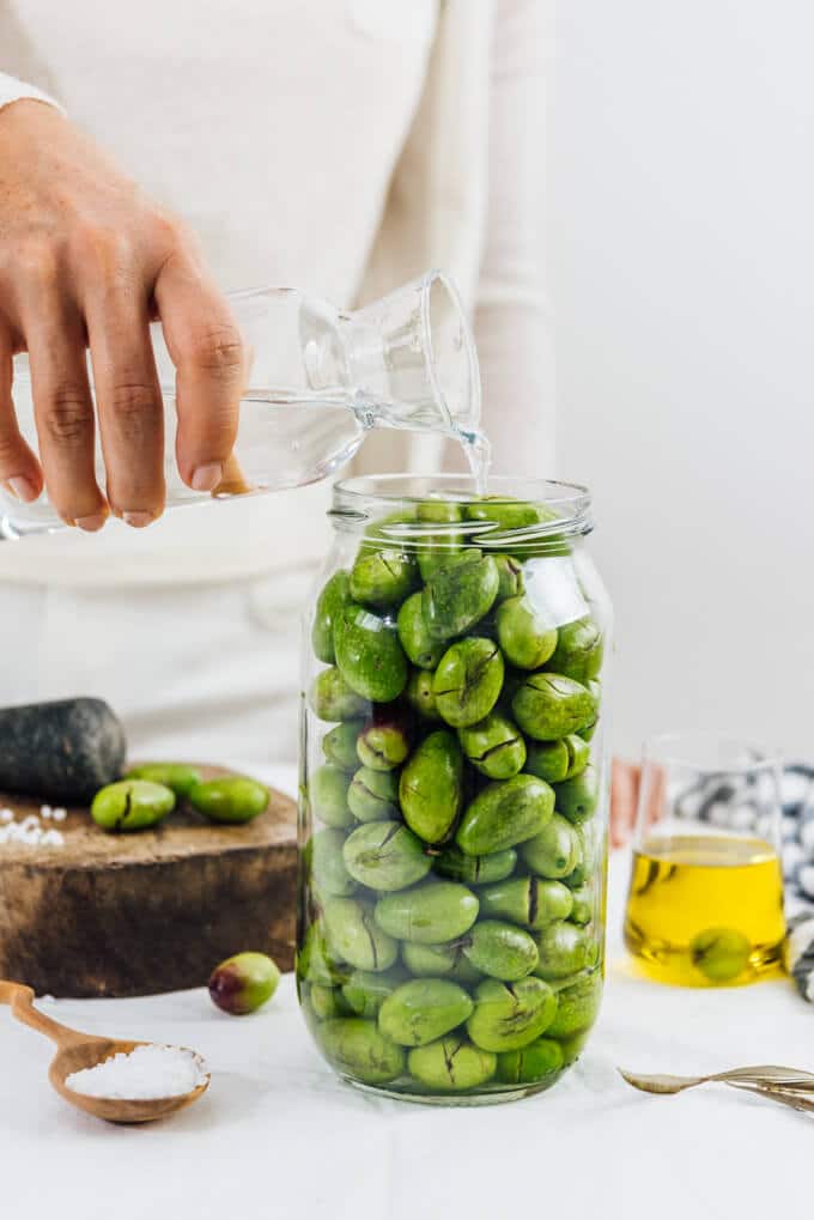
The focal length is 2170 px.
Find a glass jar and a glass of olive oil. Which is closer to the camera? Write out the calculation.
Glass jar: at (453, 788), depth ≈ 58.4 cm
Glass of olive oil: at (705, 862), depth ≈ 70.5 cm
Comparison: 58.4 < 70.5
Answer: glass jar
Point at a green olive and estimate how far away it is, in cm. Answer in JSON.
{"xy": [432, 787], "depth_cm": 58.3}
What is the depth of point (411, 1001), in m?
0.587
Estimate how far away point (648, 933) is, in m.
0.720
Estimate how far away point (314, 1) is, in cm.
91.2
